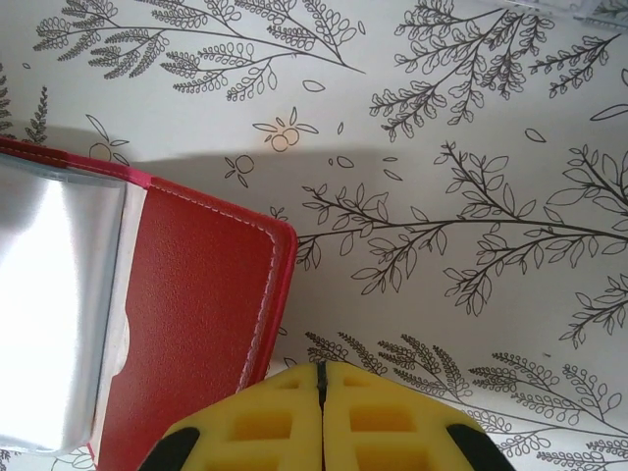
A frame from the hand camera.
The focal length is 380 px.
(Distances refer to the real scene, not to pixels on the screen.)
Distance (the spot at pixel (208, 241), the spot at pixel (475, 282))	2.9 inches.
distance camera to the spot at pixel (117, 210)	4.6 inches.
estimated depth of the spot at pixel (20, 238)	4.4 inches.
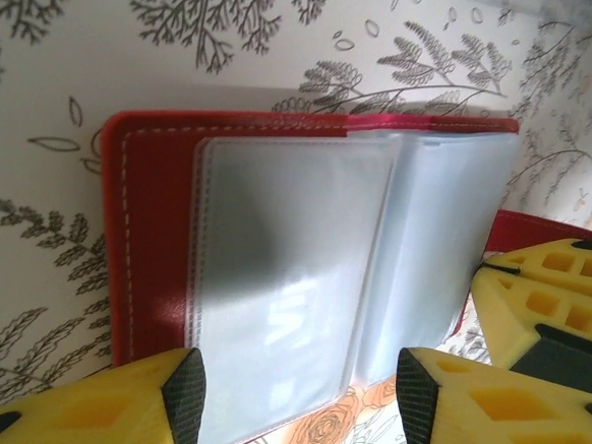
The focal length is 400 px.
Distance (the spot at pixel (222, 408), the spot at pixel (143, 28))	3.9 inches.
distance camera to the spot at pixel (143, 28)	2.9 inches.
estimated depth of the spot at pixel (368, 223)	4.7 inches.
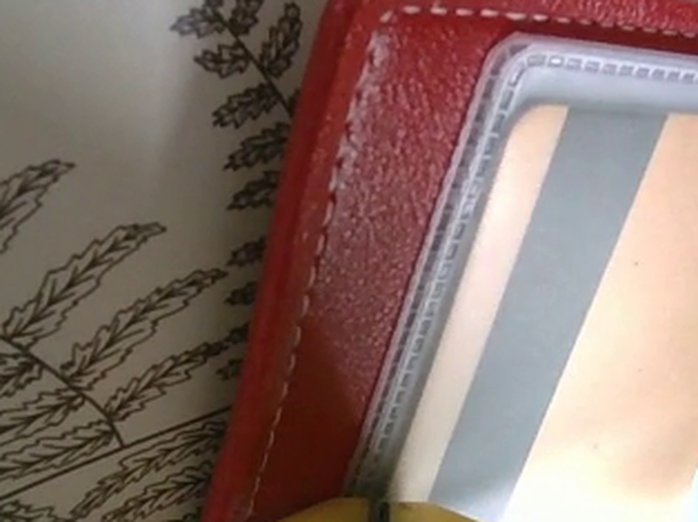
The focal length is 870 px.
Distance (the spot at pixel (690, 89), the spot at pixel (70, 325))	2.4 inches.
distance camera to the spot at pixel (676, 407)	4.4 inches.
estimated depth of the spot at pixel (690, 89)	3.2 inches.
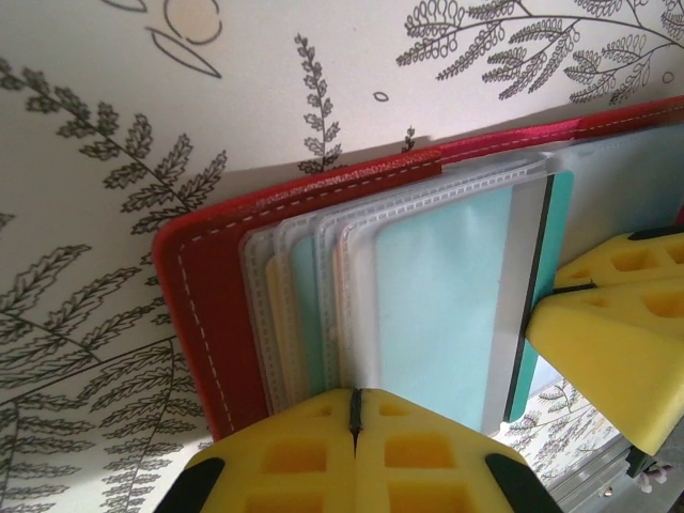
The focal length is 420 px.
Distance (the spot at pixel (145, 197), the spot at pixel (659, 124))	5.6 inches.
distance camera to the spot at pixel (145, 197)	2.5 inches.
estimated depth of the spot at pixel (659, 124)	4.9 inches.
